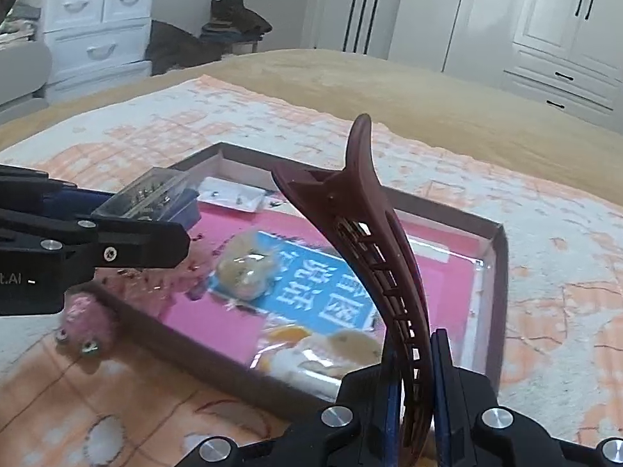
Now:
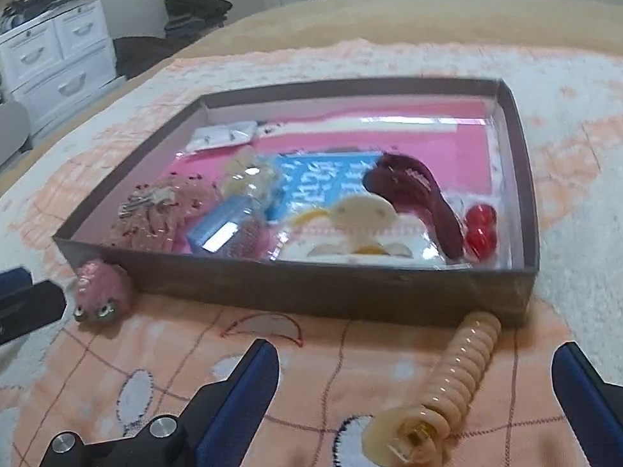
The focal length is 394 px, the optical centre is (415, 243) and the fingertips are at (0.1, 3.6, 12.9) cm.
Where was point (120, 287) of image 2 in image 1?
[107, 331]
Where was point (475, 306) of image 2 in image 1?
[426, 452]
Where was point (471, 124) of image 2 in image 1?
[462, 259]
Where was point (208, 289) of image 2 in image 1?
[190, 364]
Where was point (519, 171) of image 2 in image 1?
[494, 328]
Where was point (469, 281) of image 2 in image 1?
[425, 428]
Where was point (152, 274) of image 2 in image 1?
[140, 330]
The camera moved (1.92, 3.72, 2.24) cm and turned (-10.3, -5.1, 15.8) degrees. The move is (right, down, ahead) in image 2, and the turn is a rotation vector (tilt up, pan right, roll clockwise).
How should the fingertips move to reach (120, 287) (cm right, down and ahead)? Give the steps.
In image 1: (107, 331)
Lens distortion: large, but it has little effect on this depth
Corrected for the turn = (107, 331) rotated by (10.3, 5.1, -15.8) degrees = (192, 324)
Shift in x = 192 - 120 = 72 px
Pixels from centre = 192 - 415 = -223 px
Depth = (focal length * move right - pixels from centre * move ahead) / shift = (394 * 1.92 - (-223) * 2.24) / 72 = (756.48 - (-499.52)) / 72 = 1256 / 72 = 17.4 cm
Right of the camera ≈ -16.5 cm
Down from the camera ≈ 2.5 cm
Offset = (right, down, depth) - fingertips = (-16.5, 2.5, 17.4) - (0.1, 3.6, 12.9) = (-16.6, -1.1, 4.5) cm
Between the fingers? no
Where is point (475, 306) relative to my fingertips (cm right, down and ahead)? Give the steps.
In image 1: (426, 452)
Lens distortion: too large to triangulate
Depth by eye ≈ 16.3 cm
Right of the camera = (x - centre x) * depth / focal length = (475 - 415) * 16.3 / 394 = 2.5 cm
Down from the camera = (y - centre y) * depth / focal length = (306 - 243) * 16.3 / 394 = 2.6 cm
Offset = (right, down, depth) - fingertips = (2.5, 2.6, 16.3) - (0.1, 3.6, 12.9) = (2.4, -1.0, 3.4) cm
Between the fingers? no
